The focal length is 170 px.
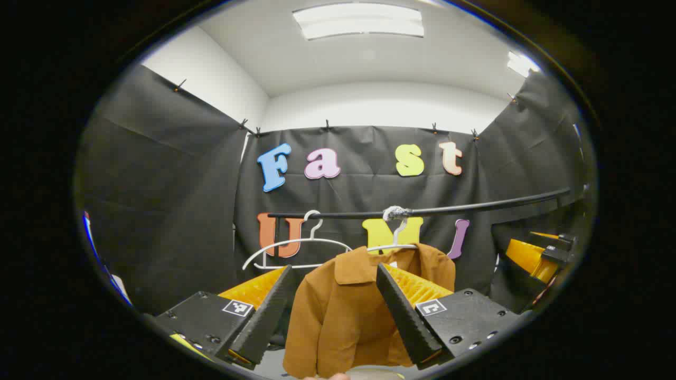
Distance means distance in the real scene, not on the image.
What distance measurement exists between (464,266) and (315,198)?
100.8cm

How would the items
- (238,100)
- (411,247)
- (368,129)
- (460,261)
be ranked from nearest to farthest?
(411,247)
(460,261)
(368,129)
(238,100)

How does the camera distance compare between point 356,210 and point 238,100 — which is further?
point 238,100

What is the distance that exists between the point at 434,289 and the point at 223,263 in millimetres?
1044

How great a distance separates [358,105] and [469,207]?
1.785 m

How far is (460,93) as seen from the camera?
1.311 metres

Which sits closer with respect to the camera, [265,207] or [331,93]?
[265,207]

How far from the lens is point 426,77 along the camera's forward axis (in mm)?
1433

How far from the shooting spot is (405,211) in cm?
31.1

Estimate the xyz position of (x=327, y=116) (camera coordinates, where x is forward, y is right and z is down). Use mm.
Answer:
(1642, -108, -931)

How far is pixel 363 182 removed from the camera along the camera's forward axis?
92.9 centimetres

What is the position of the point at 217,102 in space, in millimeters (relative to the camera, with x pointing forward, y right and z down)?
(1228, -1306, -1122)

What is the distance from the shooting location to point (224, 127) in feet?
2.992

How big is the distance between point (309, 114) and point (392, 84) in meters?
1.154

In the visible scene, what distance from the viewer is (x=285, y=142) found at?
108.6 cm

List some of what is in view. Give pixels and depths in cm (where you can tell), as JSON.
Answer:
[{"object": "white hanger", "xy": [394, 245]}, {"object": "rust-brown shirt", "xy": [343, 316], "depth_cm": 23.8}]

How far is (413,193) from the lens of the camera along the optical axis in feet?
2.831

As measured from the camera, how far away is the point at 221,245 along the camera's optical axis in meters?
0.758
